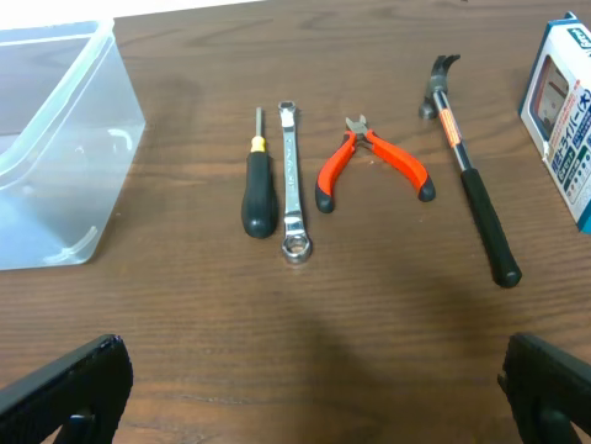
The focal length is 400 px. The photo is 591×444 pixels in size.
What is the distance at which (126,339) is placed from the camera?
0.239m

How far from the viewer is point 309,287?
24.5 centimetres

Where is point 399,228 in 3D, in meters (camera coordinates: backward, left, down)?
(-0.266, -0.070, 0.005)

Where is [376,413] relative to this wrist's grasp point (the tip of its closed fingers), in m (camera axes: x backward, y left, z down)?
(-0.100, -0.037, 0.060)

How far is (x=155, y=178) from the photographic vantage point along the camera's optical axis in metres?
0.329

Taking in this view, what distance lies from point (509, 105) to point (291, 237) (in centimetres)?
22.8

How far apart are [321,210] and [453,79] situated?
0.202 metres

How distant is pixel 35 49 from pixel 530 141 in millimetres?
396

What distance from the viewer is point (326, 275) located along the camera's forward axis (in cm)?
24.9

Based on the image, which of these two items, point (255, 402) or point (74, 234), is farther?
point (74, 234)

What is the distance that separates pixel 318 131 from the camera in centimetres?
34.3

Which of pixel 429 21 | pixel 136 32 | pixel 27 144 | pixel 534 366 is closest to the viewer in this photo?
pixel 534 366

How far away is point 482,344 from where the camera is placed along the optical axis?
0.209 meters

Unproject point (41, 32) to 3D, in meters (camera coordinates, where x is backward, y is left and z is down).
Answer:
(-0.309, 0.195, -0.145)

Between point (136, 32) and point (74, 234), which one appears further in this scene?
point (136, 32)

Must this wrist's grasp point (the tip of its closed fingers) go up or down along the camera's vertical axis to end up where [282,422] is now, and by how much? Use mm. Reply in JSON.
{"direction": "down", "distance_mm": 65}

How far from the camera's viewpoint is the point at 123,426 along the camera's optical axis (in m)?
0.207

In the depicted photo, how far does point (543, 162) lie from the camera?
0.287 m

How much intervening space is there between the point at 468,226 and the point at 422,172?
50mm

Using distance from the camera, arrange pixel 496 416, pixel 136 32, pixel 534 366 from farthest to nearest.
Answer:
pixel 136 32
pixel 496 416
pixel 534 366

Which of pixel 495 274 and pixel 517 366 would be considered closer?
pixel 517 366

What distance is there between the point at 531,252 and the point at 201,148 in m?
0.263

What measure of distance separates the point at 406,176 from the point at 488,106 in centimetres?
11.5

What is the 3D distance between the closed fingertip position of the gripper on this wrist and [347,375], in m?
0.125

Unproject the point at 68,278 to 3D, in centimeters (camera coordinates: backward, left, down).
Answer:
(-27.3, 15.3, 3.8)

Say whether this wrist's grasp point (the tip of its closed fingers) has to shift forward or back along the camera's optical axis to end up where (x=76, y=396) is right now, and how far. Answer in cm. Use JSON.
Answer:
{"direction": "back", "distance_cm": 1.8}

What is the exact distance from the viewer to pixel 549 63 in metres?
0.271
